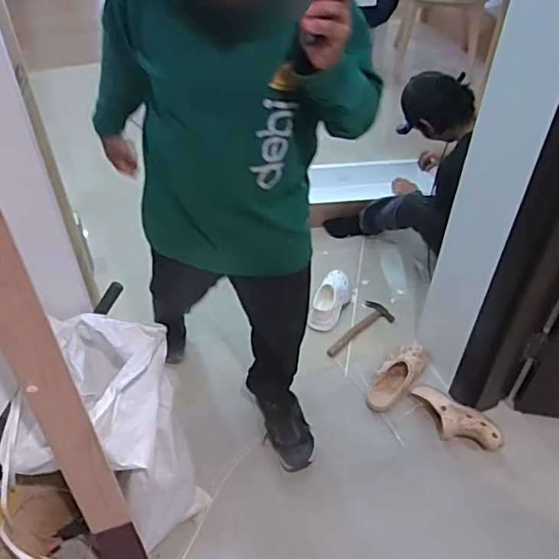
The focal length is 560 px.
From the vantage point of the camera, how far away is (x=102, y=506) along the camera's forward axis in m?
1.137

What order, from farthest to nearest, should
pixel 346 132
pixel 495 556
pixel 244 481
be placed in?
1. pixel 244 481
2. pixel 495 556
3. pixel 346 132

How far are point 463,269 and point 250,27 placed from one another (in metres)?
0.906

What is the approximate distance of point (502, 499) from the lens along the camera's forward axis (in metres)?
1.440

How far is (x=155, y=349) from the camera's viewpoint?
1193mm

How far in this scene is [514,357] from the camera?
1.502 metres

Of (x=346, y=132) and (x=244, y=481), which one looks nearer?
(x=346, y=132)

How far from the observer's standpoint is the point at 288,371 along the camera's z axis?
4.878 ft

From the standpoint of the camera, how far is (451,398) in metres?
1.558

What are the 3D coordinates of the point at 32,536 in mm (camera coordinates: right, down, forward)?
(-539, 561, 1232)

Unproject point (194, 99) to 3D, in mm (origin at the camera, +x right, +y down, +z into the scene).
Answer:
(-142, -301, 945)

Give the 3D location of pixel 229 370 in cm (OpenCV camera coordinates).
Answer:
(-14.9, 26.9, 167.3)

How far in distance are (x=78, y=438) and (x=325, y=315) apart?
0.983m

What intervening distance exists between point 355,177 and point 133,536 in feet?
5.203

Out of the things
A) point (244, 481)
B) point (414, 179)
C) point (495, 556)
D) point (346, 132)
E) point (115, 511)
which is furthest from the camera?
point (414, 179)

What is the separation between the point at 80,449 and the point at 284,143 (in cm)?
67.9

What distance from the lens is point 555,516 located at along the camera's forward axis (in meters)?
1.345

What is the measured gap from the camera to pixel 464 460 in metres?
1.534

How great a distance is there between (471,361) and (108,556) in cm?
102.3

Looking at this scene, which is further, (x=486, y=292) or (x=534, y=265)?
(x=486, y=292)

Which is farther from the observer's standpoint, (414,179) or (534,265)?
(414,179)

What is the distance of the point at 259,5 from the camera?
2.668 ft

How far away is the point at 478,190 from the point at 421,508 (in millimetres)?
847
